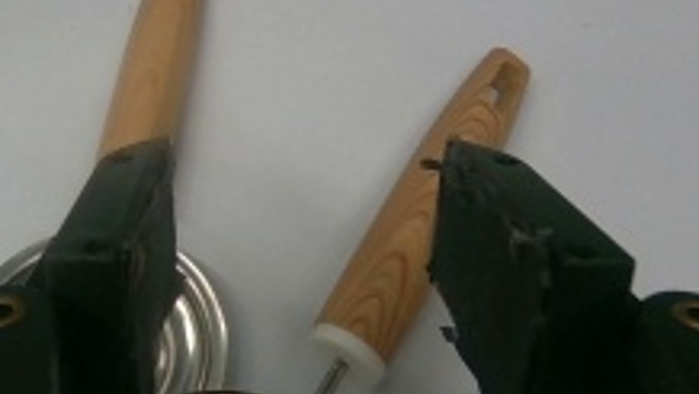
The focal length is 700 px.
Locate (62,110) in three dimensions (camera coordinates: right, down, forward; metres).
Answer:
(-0.100, -0.030, 0.230)

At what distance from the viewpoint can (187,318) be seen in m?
0.193

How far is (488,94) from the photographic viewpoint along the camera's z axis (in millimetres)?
224

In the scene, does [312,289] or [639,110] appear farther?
[639,110]

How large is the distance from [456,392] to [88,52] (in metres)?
0.169

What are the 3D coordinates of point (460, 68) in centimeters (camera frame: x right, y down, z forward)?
(3.7, -4.5, 24.9)

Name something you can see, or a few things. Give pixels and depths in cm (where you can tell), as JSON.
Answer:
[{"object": "mat", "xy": [303, 180], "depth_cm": 22.2}, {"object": "wooden-handled metal scoop", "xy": [149, 52], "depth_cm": 22.1}, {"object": "wooden-handled strainer", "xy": [424, 216]}]

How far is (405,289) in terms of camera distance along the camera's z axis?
0.180 meters

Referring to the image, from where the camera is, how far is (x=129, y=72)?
216 mm

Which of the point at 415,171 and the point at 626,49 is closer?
the point at 415,171

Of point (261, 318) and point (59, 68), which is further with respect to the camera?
point (59, 68)

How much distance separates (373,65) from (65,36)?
115 millimetres

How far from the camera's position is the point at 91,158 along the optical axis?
0.220 meters

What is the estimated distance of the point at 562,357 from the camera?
79 millimetres

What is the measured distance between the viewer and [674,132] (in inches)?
9.47

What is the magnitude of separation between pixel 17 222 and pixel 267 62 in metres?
0.101

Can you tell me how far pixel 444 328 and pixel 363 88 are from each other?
0.286 ft

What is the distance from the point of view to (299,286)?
20.4 cm
